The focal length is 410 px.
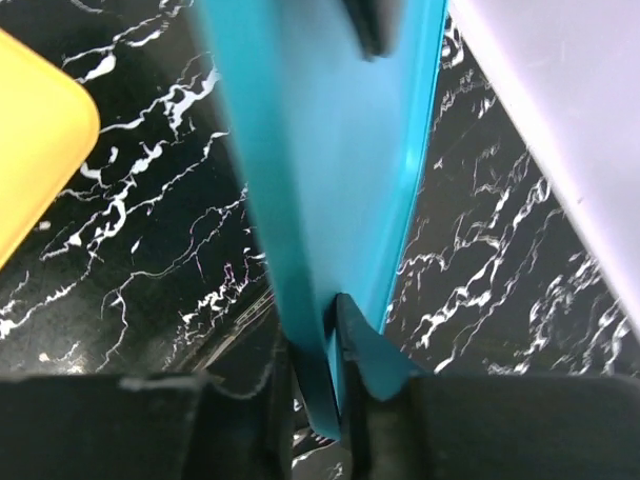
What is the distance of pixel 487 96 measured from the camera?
1.586 ft

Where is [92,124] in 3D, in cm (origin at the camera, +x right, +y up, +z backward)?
(-16.1, 8.1, -29.0)

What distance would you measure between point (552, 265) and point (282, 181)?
54.0 cm

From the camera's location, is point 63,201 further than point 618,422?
Yes

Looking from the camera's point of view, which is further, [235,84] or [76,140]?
[76,140]

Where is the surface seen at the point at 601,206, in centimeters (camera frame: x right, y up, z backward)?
(37.0, 4.4, -53.7)

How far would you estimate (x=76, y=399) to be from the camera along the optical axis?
3.2 centimetres

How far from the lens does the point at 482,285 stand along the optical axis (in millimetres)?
466

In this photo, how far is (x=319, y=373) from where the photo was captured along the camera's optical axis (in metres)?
0.114

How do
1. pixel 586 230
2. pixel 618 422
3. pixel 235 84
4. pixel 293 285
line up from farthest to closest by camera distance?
pixel 586 230
pixel 293 285
pixel 235 84
pixel 618 422

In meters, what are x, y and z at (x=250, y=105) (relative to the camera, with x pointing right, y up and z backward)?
(-0.012, 0.022, -0.069)

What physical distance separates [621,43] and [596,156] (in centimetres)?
13.6

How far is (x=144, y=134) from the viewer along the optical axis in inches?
12.34

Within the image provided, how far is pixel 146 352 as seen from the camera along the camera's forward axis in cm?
30.7

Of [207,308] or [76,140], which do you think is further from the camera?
[207,308]

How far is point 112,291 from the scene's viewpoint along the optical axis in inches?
11.76

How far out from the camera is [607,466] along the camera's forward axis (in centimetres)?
2.9

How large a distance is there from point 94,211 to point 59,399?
302 millimetres

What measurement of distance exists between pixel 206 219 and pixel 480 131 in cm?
33.0

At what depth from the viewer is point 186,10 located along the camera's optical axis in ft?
1.089

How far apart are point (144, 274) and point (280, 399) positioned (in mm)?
258

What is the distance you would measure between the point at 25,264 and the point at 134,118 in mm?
128

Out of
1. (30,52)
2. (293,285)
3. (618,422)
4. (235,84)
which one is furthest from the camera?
(30,52)
